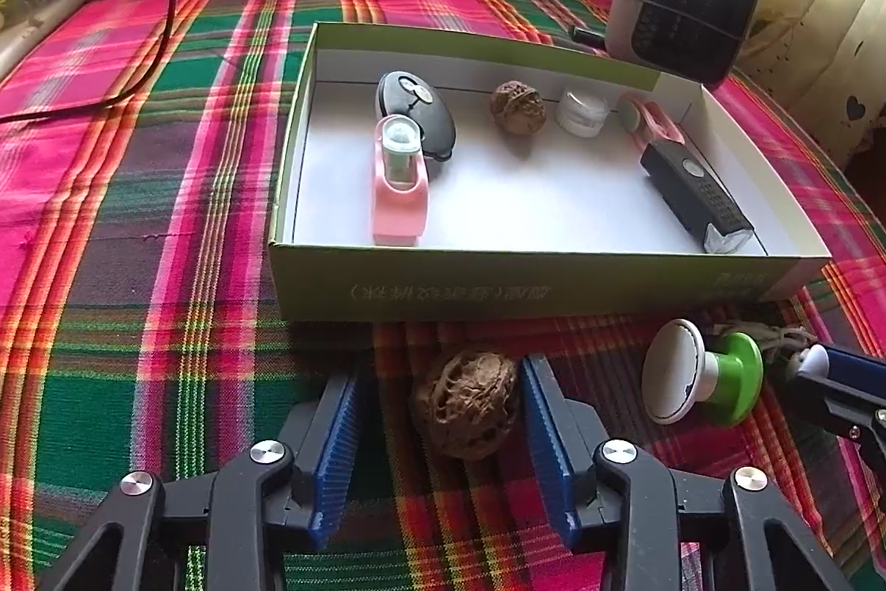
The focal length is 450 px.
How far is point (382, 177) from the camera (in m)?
0.147
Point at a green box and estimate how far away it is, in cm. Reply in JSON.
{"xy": [552, 223], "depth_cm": 18.3}
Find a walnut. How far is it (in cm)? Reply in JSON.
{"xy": [467, 398], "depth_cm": 10.6}
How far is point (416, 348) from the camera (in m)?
0.136
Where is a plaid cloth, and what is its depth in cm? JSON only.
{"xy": [75, 319], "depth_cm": 11.5}
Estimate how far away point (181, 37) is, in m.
0.243
